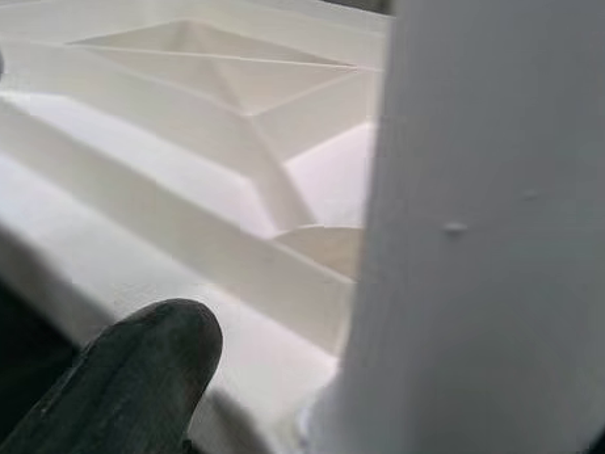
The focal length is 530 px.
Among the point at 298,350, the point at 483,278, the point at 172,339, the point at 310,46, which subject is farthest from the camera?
the point at 310,46

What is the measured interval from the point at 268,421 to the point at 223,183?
12.9cm

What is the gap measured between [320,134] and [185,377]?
0.638 feet

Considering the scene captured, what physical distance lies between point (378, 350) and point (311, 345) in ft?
0.20

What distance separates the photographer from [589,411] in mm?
60

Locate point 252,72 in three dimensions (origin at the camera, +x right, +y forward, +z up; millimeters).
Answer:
(-27, 290, 82)

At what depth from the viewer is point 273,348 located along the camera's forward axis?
0.12 metres

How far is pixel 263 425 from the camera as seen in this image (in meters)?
0.10

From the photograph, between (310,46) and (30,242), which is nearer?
(30,242)

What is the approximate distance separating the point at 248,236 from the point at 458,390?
87 millimetres

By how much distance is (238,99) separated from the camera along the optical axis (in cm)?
28.1

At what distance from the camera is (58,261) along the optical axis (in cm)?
14.2

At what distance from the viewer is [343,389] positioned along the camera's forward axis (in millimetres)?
70

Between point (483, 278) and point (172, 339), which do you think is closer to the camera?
point (483, 278)

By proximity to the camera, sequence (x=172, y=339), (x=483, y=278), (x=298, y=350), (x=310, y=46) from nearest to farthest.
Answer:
(x=483, y=278), (x=172, y=339), (x=298, y=350), (x=310, y=46)

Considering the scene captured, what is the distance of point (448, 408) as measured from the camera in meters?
0.06

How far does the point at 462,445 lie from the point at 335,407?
19 mm

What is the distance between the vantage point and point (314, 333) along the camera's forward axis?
121mm

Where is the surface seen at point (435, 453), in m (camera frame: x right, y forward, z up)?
(0.015, 0.060, -0.026)

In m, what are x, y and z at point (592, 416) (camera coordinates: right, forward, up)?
(0.035, 0.060, -0.023)

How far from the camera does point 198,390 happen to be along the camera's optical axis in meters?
0.08

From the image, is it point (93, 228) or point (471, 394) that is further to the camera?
point (93, 228)
